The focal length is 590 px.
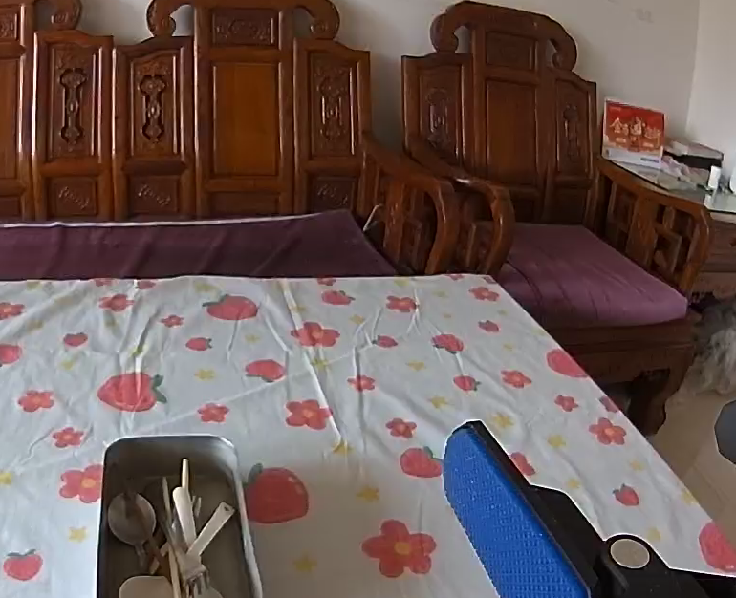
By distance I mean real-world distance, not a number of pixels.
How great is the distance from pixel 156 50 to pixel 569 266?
3.939ft

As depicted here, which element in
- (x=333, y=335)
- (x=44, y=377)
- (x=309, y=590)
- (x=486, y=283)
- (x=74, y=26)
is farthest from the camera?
(x=74, y=26)

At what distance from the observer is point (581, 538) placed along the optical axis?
0.280 ft

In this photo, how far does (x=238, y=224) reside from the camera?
1467 millimetres

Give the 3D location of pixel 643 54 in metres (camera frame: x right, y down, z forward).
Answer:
(1.052, -0.829, 1.838)

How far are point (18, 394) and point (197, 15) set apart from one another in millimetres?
1165

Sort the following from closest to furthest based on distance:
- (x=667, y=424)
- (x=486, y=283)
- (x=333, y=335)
(x=333, y=335)
(x=486, y=283)
(x=667, y=424)

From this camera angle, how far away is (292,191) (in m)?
1.565

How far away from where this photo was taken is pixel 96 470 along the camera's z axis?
52.5cm

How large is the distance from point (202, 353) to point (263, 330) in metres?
0.105

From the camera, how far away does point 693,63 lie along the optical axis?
1915 millimetres

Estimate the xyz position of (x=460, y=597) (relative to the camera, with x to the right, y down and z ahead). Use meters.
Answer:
(0.095, 0.259, 0.470)

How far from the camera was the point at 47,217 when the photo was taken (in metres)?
1.378

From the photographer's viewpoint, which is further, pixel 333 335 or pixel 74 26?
pixel 74 26

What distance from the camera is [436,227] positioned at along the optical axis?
1.225 metres

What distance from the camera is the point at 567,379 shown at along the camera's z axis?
0.812m

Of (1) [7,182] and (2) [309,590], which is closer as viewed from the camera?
(2) [309,590]

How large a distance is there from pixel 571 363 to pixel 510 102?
108.9 centimetres

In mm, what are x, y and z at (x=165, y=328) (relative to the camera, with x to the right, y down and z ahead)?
(-280, 42, 784)

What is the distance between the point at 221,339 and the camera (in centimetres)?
78.5

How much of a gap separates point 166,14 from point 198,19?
3.37 inches

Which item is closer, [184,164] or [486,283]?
[486,283]

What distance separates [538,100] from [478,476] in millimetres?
1811
